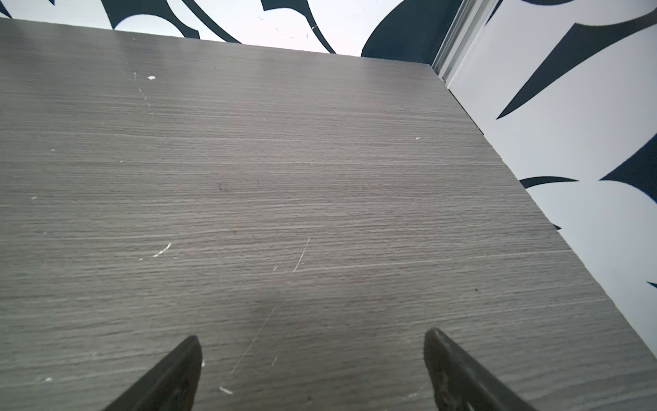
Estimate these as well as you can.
Of pixel (518, 246) and pixel (592, 120), is the latter farther from the camera?
yes
how far behind pixel (360, 214), depth-wise, is pixel (80, 37) in mm? Reply in plain English.
The gap is 106 millimetres.
Camera distance of pixel (447, 274) in mm? Reply in plain English.
Around 171 millimetres.
nearer the camera? pixel (548, 68) or pixel (76, 147)
Reply in plain English.
Closer: pixel (76, 147)
distance pixel (592, 120) and pixel (447, 274)
I need it in mm. Reply in plain English.
Roughly 235 millimetres.
I want to know how far pixel (518, 246) is from pixel (76, 147). I need it in mm. Reply in plain English.
377 millimetres or so.
